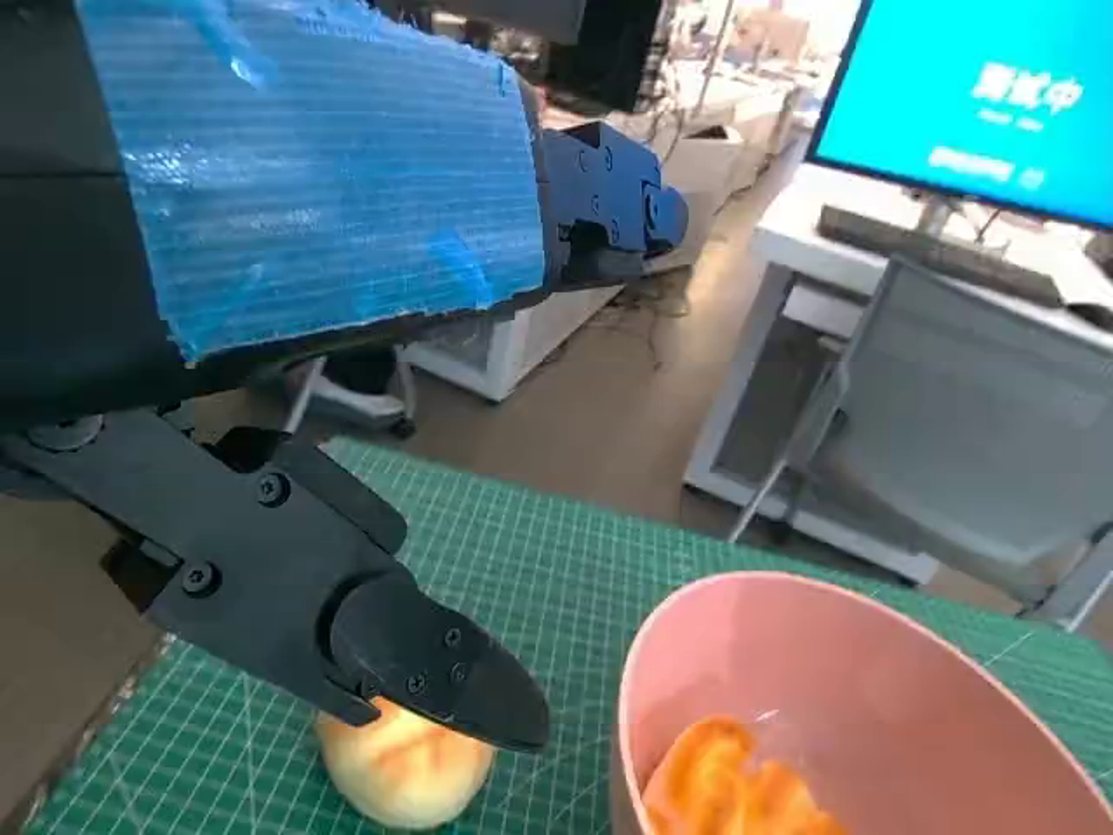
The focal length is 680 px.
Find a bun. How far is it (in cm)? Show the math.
Position in the image: (402, 773)
Opposite edges: (315, 733), (470, 799)
Span in the image = √((470 - 315)² + (799 - 733)²) = 168 px
Actual span ≈ 6.8 cm
Distance from the camera = focal length · actual span / span in the image = 680 · 6.8 / 168 = 27.5 cm
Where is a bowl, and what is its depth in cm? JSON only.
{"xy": [870, 681], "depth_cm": 31.0}
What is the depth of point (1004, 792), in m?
0.270
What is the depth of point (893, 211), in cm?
118.5
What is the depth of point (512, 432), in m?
1.589
